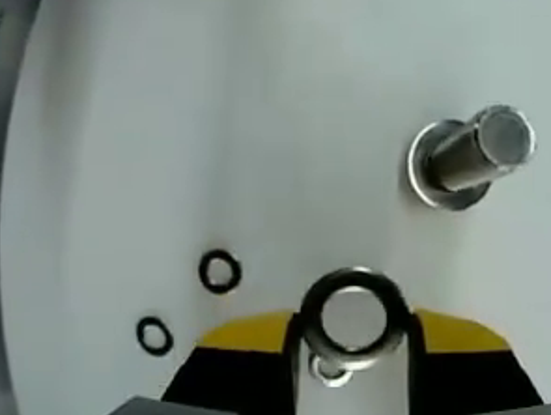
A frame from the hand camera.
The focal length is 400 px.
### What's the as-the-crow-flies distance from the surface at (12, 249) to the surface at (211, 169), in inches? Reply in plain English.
From the surface at (12, 249) to the surface at (211, 169) it is 5.2 inches.

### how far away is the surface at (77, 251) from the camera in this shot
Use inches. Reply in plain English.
The distance from the camera to the surface at (77, 251) comes out to 7.1 inches.

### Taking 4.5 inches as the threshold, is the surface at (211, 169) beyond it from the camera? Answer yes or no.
yes

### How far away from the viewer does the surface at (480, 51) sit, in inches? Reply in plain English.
In camera coordinates, the surface at (480, 51) has a depth of 6.0 inches.

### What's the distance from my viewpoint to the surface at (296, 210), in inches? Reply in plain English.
The surface at (296, 210) has a depth from the camera of 6.5 inches.

